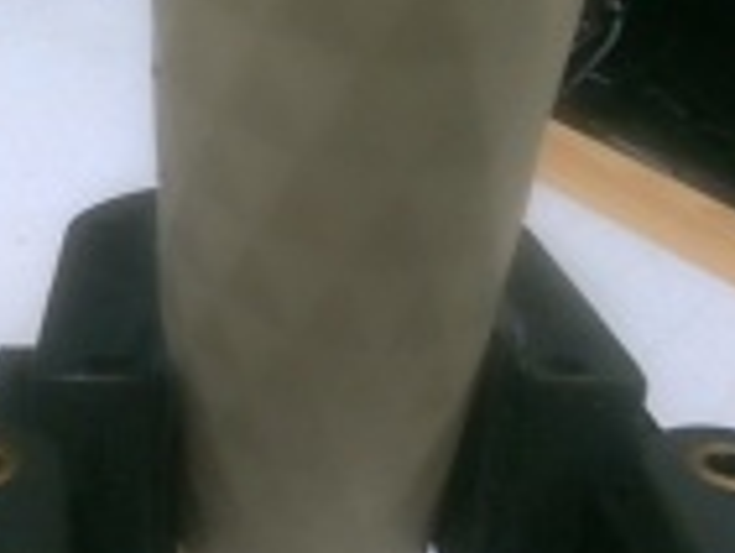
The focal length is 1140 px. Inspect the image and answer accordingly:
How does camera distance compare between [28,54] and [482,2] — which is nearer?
[482,2]

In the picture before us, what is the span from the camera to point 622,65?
6.460ft

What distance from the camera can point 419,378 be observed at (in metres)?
0.08

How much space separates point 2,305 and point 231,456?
0.942 ft

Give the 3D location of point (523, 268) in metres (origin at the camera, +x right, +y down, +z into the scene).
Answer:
(0.012, -0.001, 0.094)

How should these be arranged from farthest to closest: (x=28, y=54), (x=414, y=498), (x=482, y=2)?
(x=28, y=54) > (x=414, y=498) > (x=482, y=2)

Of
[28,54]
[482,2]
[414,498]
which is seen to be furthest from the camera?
[28,54]

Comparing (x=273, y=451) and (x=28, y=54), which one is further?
(x=28, y=54)

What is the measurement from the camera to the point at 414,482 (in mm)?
85

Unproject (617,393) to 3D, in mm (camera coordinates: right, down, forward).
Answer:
(16, 8, 80)

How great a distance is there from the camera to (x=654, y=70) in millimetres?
1972

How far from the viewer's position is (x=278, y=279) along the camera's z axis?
70 mm

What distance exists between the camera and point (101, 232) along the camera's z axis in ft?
0.32

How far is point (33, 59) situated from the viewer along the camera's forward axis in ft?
1.58

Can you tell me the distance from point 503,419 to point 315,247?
0.02 m

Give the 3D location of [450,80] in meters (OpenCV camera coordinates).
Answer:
(0.004, -0.011, 0.062)

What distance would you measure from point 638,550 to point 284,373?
25mm

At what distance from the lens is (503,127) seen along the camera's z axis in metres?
0.07

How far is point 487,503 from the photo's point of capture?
8.3 cm
